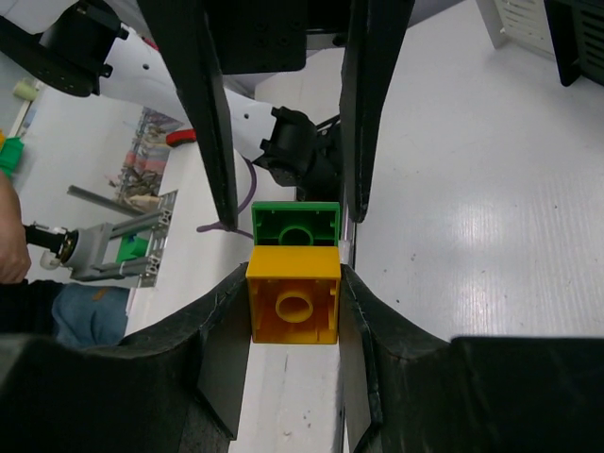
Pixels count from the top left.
Input: what is distance of the spot at (488, 104) to the camera
[inches]
Output: Approximately 18.2 in
Input: how far the spot at (348, 152) from the spot at (546, 23)
[inches]
Output: Approximately 13.9 in
Input: Which is at a greater distance from the camera, the spot at (546, 23) or the spot at (370, 140)?
Output: The spot at (546, 23)
Input: From the camera, how far is the spot at (348, 152) in inches?
Output: Approximately 5.8 in
